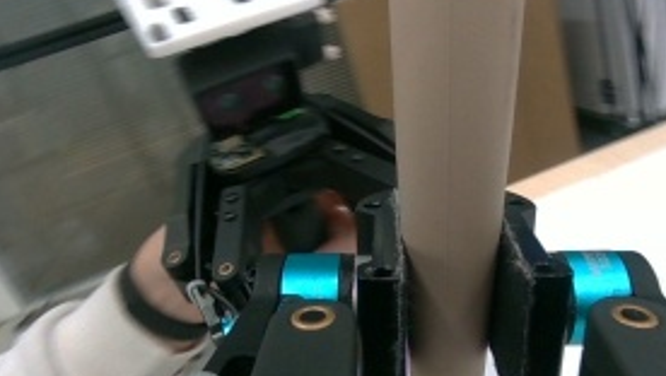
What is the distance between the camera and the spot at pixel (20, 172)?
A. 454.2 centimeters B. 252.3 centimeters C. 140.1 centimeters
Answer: B
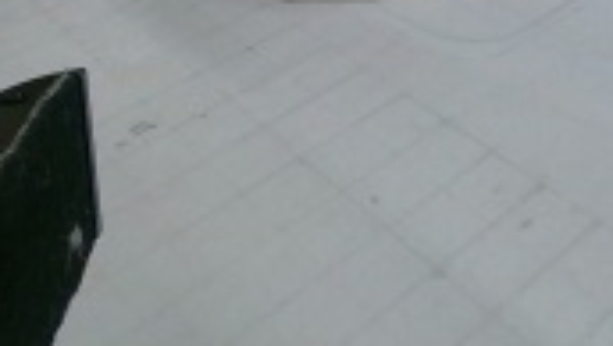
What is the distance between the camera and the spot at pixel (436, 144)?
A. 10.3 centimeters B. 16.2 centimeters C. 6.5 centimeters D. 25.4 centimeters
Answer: D
